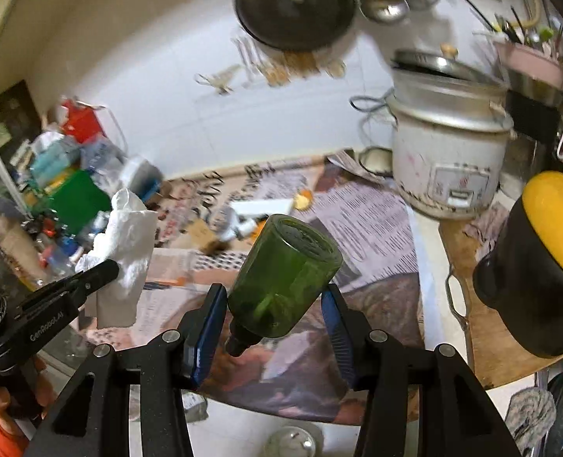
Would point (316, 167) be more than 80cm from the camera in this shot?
No.
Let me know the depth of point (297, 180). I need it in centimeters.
Around 61.5cm.
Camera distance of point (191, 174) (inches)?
Around 28.9in.
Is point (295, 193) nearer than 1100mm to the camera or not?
Yes.
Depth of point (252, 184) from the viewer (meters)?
Around 0.659m.
